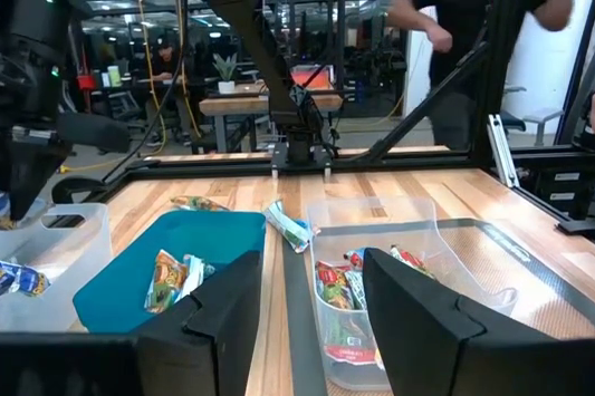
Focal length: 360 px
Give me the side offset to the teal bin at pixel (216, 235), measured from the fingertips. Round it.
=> left 9 centimetres
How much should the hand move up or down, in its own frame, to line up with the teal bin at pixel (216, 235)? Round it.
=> down 13 centimetres
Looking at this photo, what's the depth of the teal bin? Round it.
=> ~44 centimetres
